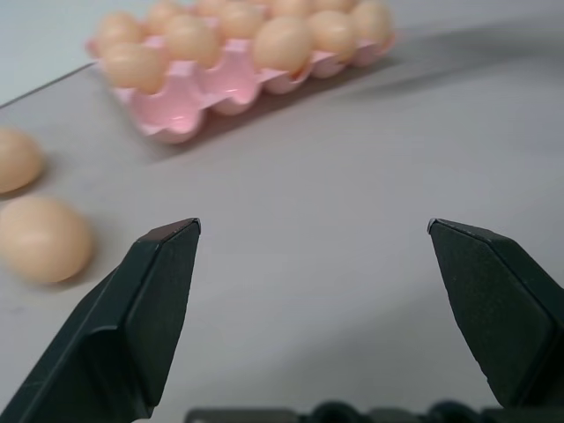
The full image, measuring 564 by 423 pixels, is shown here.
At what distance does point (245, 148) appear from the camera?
0.794 ft

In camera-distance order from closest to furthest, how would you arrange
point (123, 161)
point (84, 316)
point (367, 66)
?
point (84, 316) < point (123, 161) < point (367, 66)

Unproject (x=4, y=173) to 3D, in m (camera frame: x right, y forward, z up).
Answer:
(-0.159, 0.196, 0.023)

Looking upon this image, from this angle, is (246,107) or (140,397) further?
(246,107)

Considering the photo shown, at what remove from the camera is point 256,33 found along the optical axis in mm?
267

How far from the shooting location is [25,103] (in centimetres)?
26.6

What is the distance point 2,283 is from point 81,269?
0.038 meters

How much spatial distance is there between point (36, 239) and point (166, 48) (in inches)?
6.45

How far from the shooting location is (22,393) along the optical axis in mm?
52

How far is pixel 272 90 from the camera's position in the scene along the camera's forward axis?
0.858 feet

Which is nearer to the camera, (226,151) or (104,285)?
(104,285)

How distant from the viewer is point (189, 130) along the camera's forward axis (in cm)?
22.7

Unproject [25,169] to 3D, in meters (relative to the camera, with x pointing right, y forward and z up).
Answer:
(-0.152, 0.203, 0.026)

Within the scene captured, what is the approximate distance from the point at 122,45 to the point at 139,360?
23.9 centimetres

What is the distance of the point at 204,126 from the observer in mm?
257

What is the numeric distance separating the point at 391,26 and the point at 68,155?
0.887 ft

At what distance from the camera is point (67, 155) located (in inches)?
9.11

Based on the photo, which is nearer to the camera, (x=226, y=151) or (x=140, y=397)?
(x=140, y=397)

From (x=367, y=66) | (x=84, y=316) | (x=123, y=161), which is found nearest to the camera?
(x=84, y=316)

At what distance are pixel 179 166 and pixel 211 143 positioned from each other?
3.0 centimetres

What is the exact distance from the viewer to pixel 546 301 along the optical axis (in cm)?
6.2

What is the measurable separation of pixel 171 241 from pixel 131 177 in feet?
0.531

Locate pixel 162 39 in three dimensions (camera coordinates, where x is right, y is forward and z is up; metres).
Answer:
(-0.088, 0.253, 0.128)
